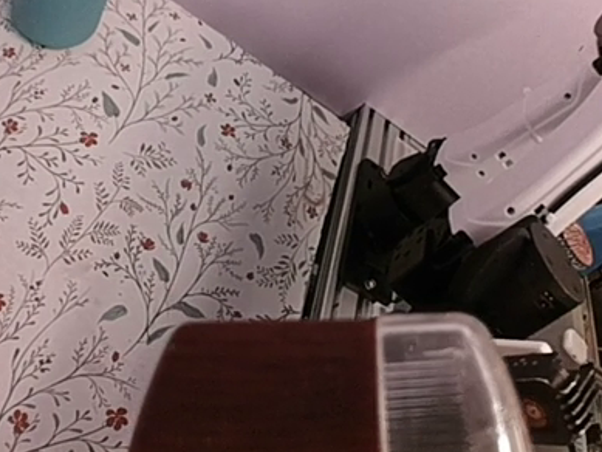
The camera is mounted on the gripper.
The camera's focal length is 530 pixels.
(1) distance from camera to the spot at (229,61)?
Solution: Approximately 63.4 cm
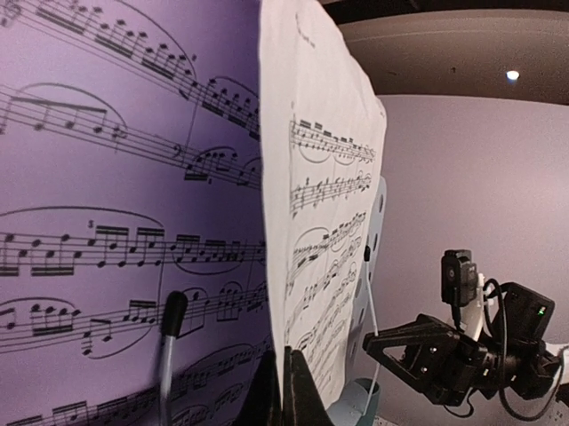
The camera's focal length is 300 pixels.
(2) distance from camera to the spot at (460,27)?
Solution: Approximately 172.6 cm
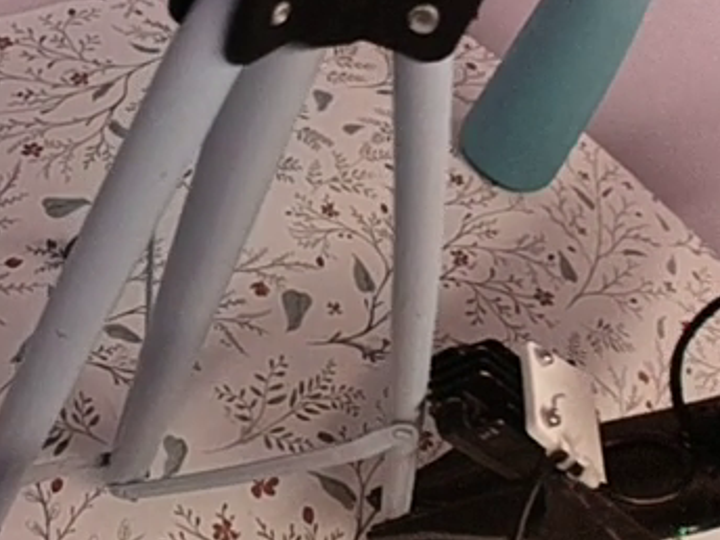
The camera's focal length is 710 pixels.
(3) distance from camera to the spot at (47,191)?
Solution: Approximately 42.4 cm
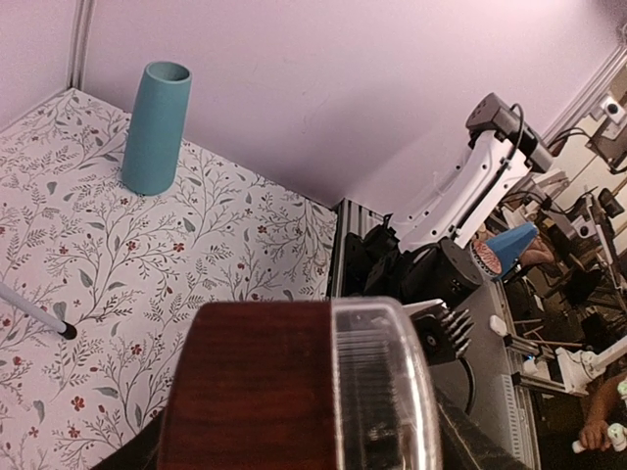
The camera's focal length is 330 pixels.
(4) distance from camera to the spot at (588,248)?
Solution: Approximately 215.8 cm
